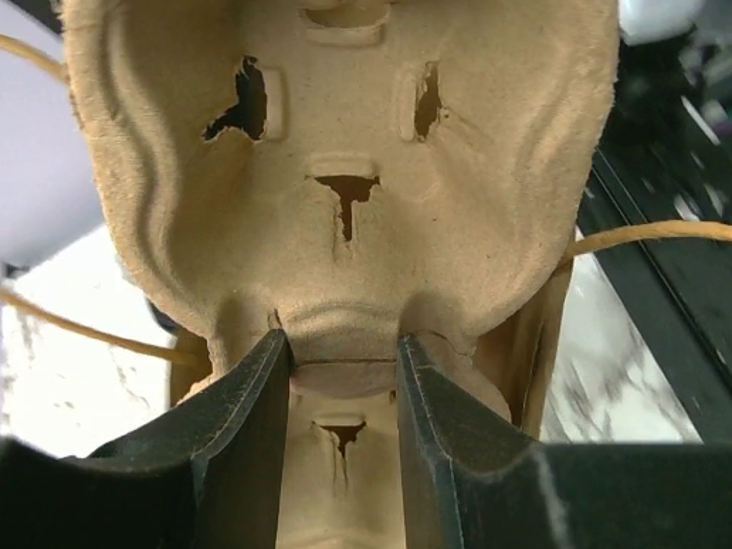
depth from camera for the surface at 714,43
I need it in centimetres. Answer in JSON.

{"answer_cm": 45.6}

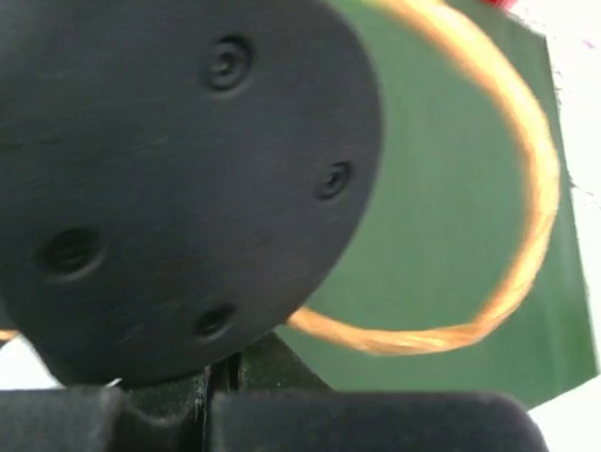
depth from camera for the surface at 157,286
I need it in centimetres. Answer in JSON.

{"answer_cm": 6.9}

